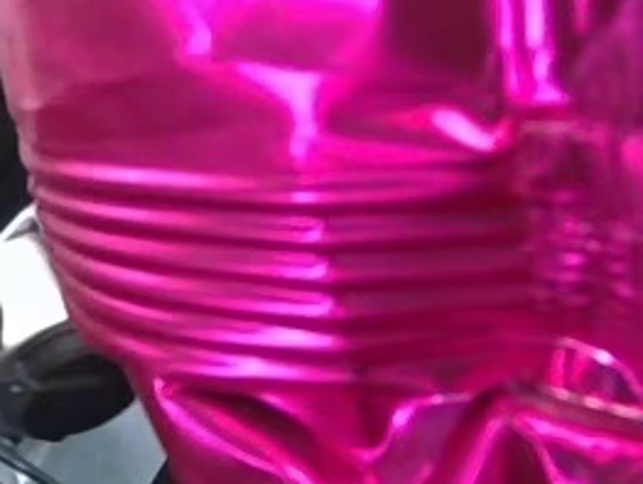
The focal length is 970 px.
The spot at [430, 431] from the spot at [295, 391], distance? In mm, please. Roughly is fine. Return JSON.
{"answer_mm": 9}

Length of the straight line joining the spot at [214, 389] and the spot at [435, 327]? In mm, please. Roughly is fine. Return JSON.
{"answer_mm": 14}

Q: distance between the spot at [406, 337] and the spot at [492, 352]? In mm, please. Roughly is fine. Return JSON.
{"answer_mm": 6}

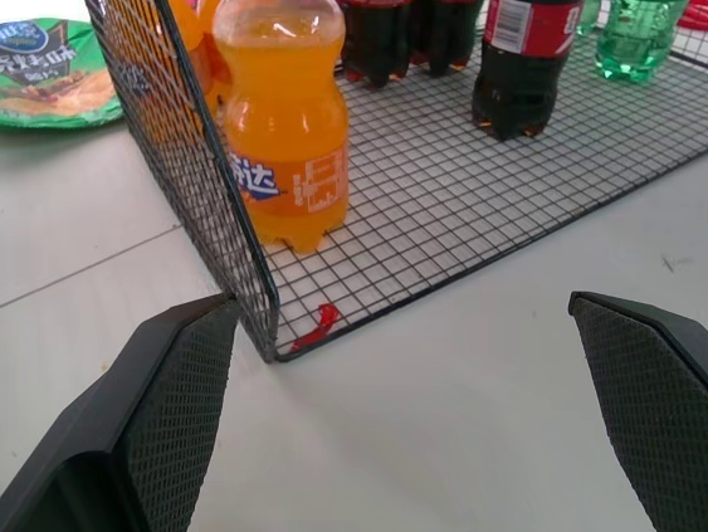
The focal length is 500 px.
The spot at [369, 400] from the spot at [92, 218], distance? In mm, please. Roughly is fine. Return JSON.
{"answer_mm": 208}

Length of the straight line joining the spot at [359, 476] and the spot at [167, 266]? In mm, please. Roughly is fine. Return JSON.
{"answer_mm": 156}

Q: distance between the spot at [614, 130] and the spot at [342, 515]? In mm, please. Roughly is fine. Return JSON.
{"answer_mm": 344}

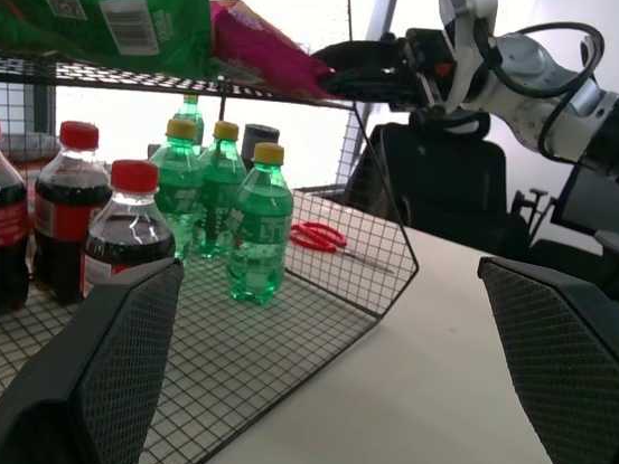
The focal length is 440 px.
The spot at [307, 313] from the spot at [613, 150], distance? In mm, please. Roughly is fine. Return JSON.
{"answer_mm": 300}

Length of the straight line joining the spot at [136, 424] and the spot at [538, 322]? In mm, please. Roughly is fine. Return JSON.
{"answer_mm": 74}

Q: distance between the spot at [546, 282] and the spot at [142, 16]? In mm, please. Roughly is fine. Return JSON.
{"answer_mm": 207}

